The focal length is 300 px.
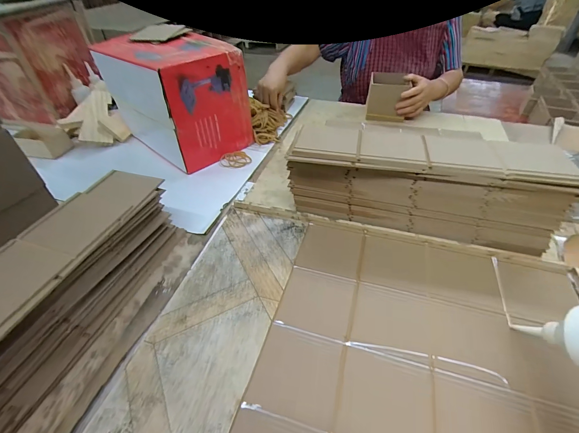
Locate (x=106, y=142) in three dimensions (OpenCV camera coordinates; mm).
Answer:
(-523, -211, 848)

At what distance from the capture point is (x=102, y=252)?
43.2 cm

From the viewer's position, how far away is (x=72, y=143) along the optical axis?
3.039ft

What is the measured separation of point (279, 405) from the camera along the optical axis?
35.4cm

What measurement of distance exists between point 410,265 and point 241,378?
326 mm

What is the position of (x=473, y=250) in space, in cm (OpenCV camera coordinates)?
(32.3, 6.0, 51.9)

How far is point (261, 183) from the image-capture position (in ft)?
2.306

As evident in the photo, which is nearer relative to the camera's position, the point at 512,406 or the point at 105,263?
the point at 512,406

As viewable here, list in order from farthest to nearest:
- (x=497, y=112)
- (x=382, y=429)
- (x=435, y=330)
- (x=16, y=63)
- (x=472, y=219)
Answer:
(x=497, y=112)
(x=16, y=63)
(x=472, y=219)
(x=435, y=330)
(x=382, y=429)

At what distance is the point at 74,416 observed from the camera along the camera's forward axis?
1.180 ft

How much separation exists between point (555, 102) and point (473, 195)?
112.9 centimetres

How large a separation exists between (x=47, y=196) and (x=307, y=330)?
1.752ft

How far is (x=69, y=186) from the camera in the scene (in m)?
0.625

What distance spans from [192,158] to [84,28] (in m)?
0.735

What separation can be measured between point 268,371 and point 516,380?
1.022ft

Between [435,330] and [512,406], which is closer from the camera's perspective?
[512,406]

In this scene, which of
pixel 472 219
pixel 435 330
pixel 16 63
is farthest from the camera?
pixel 16 63

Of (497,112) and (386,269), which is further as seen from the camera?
(497,112)

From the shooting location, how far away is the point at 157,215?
1.751 ft

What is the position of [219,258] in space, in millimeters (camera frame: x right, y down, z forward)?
(-126, 76, 534)

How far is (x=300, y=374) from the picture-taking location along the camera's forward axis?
37.7cm

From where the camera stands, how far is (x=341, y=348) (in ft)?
1.328

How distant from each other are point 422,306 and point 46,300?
20.19 inches
